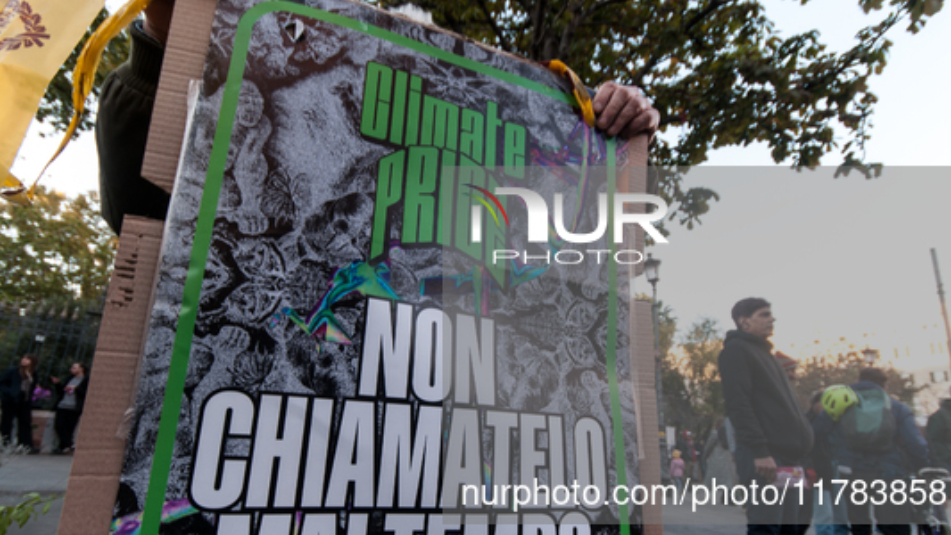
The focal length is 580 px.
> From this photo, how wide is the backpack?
about 32 cm
